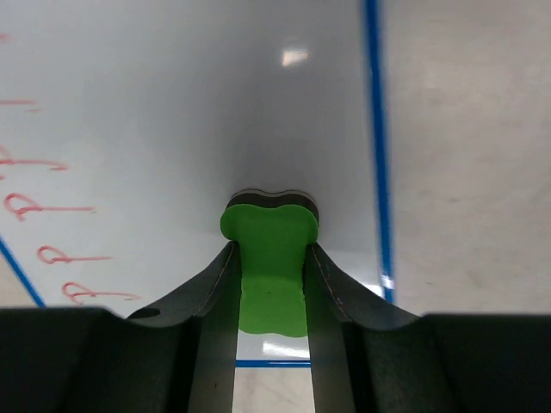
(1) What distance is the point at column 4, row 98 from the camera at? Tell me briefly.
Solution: Somewhere near 14.7cm.
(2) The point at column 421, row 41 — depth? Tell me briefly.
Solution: About 11.4cm from the camera.
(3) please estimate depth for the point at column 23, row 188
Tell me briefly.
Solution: About 16.9cm from the camera.
